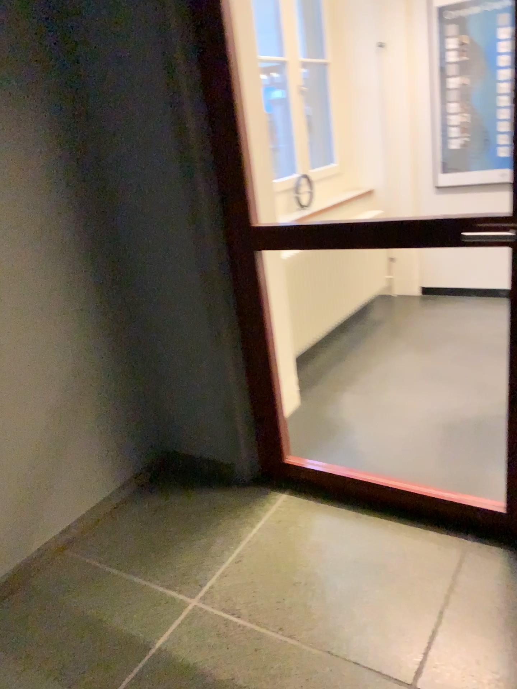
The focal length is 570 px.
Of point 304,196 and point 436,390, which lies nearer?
point 436,390

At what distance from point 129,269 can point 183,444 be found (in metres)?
0.82

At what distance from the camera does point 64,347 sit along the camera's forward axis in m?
2.21

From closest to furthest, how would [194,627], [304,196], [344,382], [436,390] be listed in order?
[194,627] → [436,390] → [344,382] → [304,196]

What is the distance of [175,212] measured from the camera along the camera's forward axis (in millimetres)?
2139

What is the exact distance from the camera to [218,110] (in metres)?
1.95

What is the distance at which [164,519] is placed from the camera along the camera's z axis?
2.29m

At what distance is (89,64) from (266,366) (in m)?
1.30

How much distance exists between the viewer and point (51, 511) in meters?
2.20

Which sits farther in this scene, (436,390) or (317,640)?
(436,390)

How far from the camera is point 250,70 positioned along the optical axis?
2.68 metres

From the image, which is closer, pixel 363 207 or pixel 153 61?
pixel 153 61

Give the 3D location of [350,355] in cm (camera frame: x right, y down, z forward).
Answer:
(59, 12, 361)

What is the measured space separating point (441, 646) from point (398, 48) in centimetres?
384

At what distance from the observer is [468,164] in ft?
13.4

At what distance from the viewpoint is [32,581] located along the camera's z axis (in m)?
2.04

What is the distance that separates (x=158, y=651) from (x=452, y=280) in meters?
3.63

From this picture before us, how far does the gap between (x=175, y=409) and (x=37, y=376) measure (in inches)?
25.2

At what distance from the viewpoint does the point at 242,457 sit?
2.43 meters

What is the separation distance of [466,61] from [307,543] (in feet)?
11.1

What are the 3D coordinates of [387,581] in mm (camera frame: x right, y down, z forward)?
(415, 777, 1816)

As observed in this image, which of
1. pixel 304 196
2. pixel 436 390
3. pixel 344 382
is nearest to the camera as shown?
pixel 436 390

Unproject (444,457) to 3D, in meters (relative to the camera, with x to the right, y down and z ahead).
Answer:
(0.79, 0.51, 2.41)
